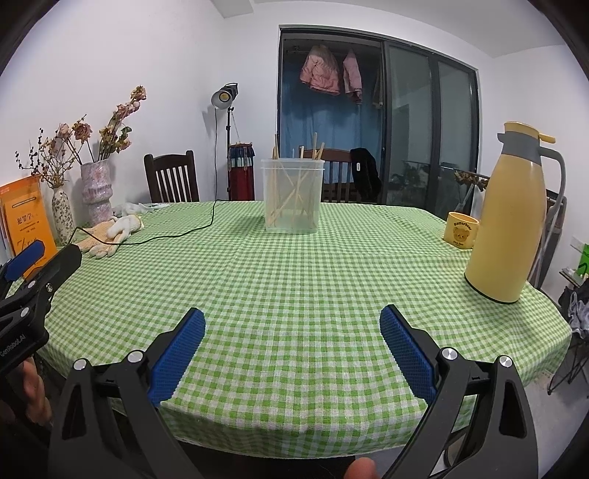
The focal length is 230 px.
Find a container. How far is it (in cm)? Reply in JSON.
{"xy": [293, 195], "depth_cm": 51.9}
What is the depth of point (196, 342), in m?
0.10
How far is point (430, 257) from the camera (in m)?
0.41
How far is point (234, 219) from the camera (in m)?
0.66
